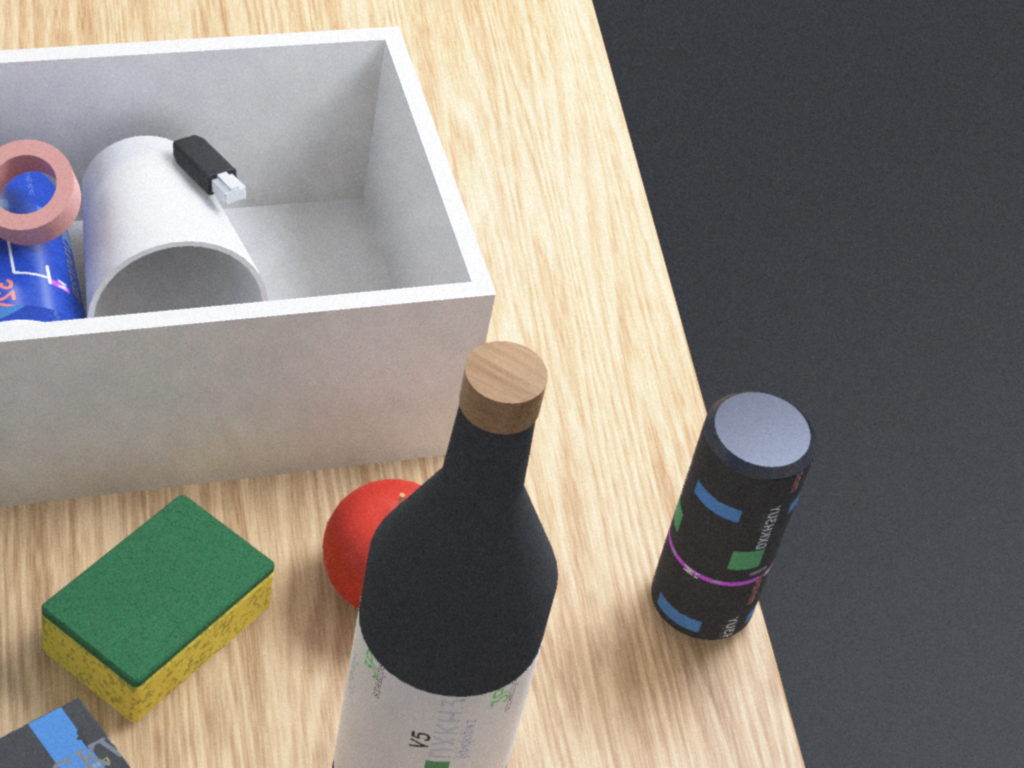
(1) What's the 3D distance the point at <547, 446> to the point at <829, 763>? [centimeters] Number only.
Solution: 103.9
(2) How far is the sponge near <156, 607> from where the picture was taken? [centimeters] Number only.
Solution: 103.5
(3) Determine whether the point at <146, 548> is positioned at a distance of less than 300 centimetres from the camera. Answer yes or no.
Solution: Yes
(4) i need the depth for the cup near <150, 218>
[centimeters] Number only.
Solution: 111.3
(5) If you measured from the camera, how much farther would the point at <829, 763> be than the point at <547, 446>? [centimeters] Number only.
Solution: 94.5
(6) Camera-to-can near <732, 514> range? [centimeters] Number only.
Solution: 103.8
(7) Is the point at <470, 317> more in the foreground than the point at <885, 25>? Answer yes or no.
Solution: Yes
